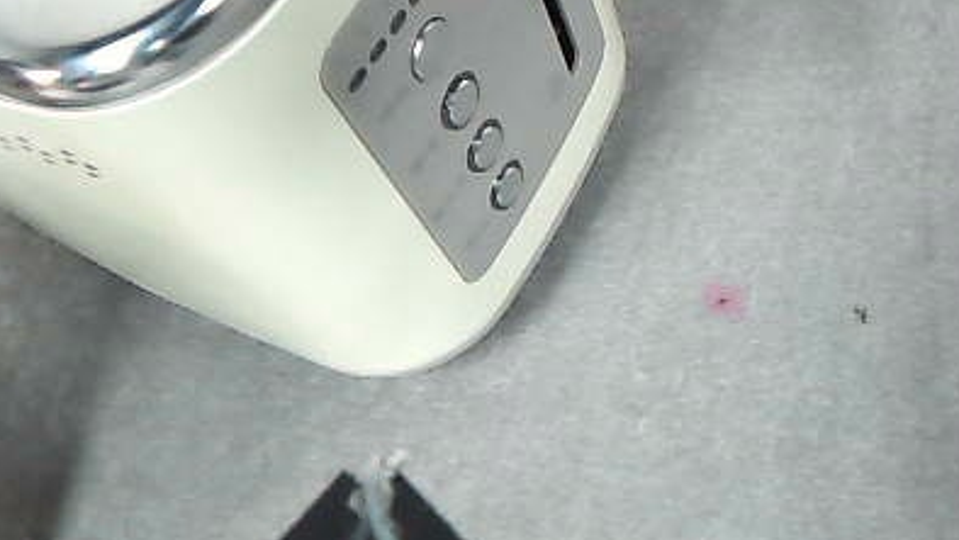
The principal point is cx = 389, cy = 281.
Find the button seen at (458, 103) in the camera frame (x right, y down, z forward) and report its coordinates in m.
[0.016, -0.042, 0.258]
